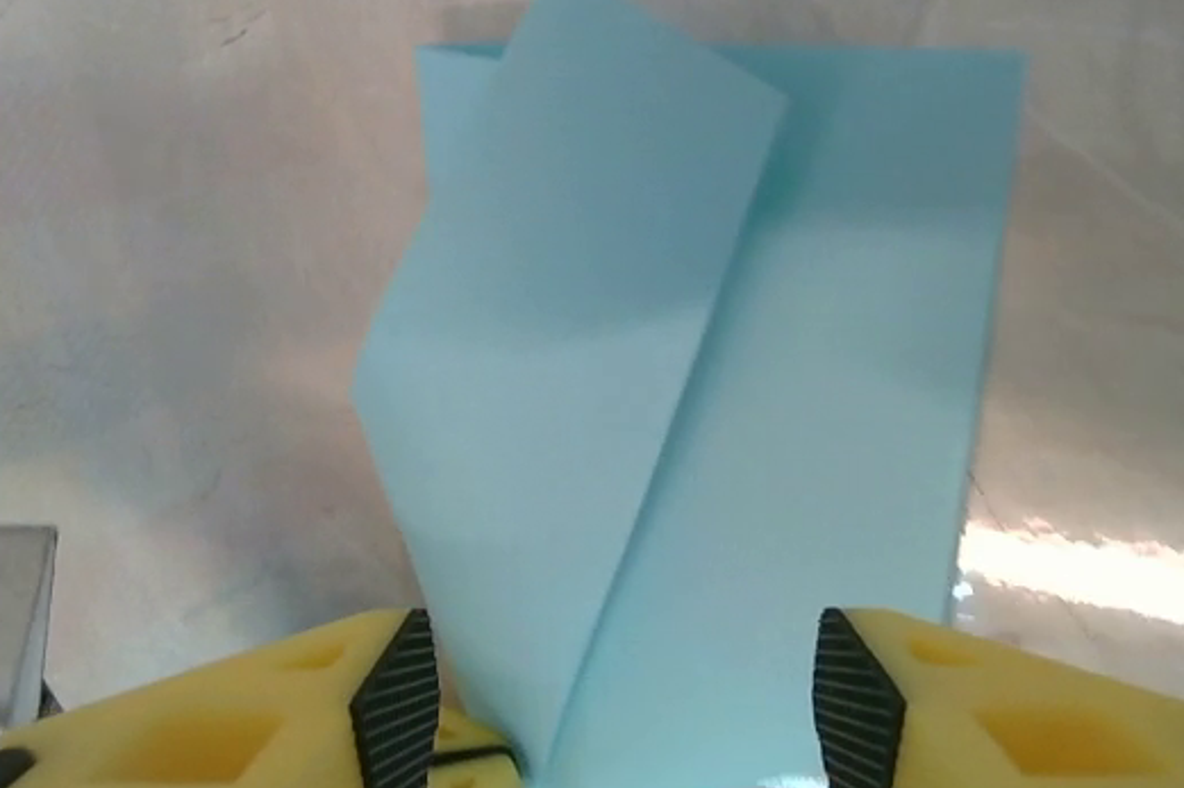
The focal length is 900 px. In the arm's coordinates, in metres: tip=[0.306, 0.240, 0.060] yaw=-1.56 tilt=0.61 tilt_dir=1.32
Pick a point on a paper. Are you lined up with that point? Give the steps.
Paper: at (689, 359)
Spot straight below the gripper: (813, 464)
Error right in the image ~ -0.021 m
Error up in the image ~ 0.012 m
Image right, in the arm's axes = (cos(yaw), sin(yaw)) = (cos(-1.56), sin(-1.56)) = (0.011, -1.000)
Image up, in the arm's axes = (-sin(yaw), cos(yaw)) = (1.000, 0.011)
Move = error right * image right + error up * image up = -0.021 * (0.011, -1.000) + 0.012 * (1.000, 0.011) = (0.012, 0.021) m
Goal = tip + move = (0.306, 0.240) + (0.012, 0.021) = (0.318, 0.261) m
Length of the move = sqrt(0.012**2 + 0.021**2) = 0.024 m
Lined up (within 0.02 m)? 0.024 >= 0.02, so no
